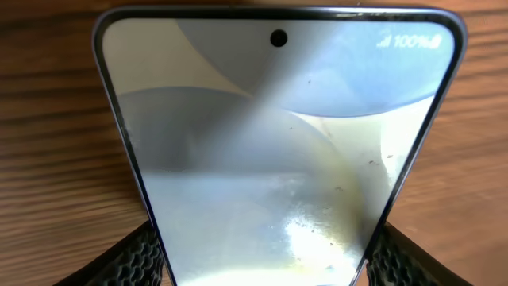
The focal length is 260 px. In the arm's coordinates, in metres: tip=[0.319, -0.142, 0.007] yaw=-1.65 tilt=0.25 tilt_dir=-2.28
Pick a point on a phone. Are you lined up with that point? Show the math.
Phone: at (275, 102)
Where the gripper would land: (252, 234)
Gap right in the picture ≈ 0.005 m
Gap up in the picture ≈ 0.054 m
Picture right, in the arm's axes = (cos(yaw), sin(yaw)) = (cos(-1.65), sin(-1.65)) = (-0.079, -0.997)
Picture up, in the arm's axes = (-sin(yaw), cos(yaw)) = (0.997, -0.079)
Move = gap right · picture right + gap up · picture up = 0.005 · (-0.079, -0.997) + 0.054 · (0.997, -0.079) = (0.053, -0.009) m
Target = tip + move = (0.319, -0.142) + (0.053, -0.009) = (0.372, -0.151) m
Distance to move = √(0.053² + (-0.009)²) = 0.054 m
Lined up (within 0.02 m)? 0.054 ≥ 0.02, so no
